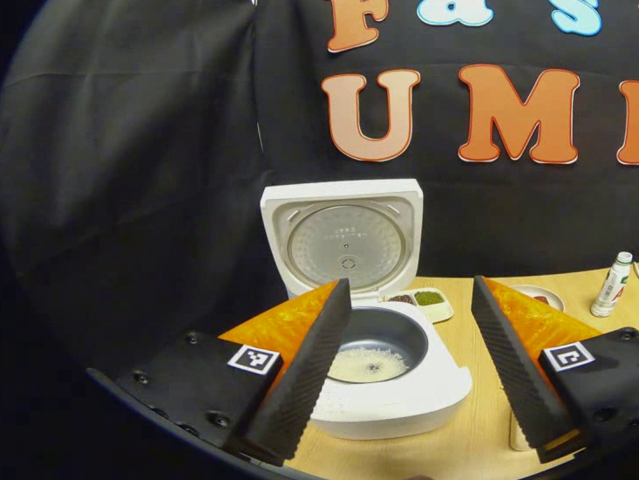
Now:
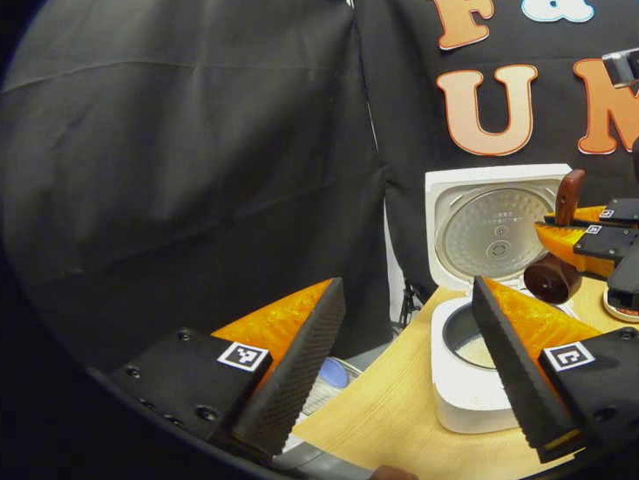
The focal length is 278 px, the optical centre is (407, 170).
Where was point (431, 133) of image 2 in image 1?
[317, 136]
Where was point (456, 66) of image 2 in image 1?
[341, 70]
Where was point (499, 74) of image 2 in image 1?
[381, 79]
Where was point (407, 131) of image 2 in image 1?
[291, 134]
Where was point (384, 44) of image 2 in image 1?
[276, 45]
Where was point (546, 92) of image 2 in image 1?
[428, 98]
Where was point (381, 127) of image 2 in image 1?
[266, 130]
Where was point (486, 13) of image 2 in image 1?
[380, 15]
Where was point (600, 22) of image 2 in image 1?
[497, 26]
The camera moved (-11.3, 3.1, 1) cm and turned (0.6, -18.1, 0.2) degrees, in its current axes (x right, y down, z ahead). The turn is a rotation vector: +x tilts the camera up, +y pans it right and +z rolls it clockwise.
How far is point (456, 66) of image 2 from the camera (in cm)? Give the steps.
Same point in image 1: (341, 70)
Lens distortion: too large to triangulate
Estimated depth ≈ 90.7 cm
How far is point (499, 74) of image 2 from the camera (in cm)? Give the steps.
Same point in image 1: (381, 79)
Lens distortion: too large to triangulate
Estimated depth ≈ 82.7 cm
